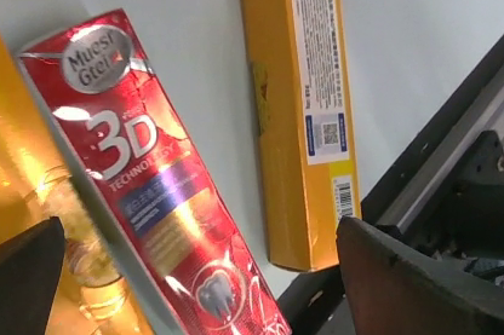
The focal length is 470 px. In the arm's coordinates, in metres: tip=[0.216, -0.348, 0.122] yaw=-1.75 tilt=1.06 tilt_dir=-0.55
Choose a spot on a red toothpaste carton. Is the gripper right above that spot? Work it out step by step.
Red toothpaste carton: pixel (147, 189)
Going straight down, the gripper lands at: (112, 224)
Gap right in the image: about 0.017 m
Gap up in the image: about 0.016 m
Image right, in the arm's axes = (cos(yaw), sin(yaw)) = (cos(-1.75), sin(-1.75)) = (-0.178, -0.984)
Image up, in the arm's axes = (-sin(yaw), cos(yaw)) = (0.984, -0.178)
Move = gap right * image right + gap up * image up = 0.017 * (-0.178, -0.984) + 0.016 * (0.984, -0.178) = (0.013, -0.020) m
New position = tip + move = (0.216, -0.348) + (0.013, -0.020) = (0.229, -0.368) m
Distance to move = sqrt(0.013^2 + (-0.020)^2) = 0.024 m
Lined up (within 0.02 m)? 0.024 >= 0.02, so no
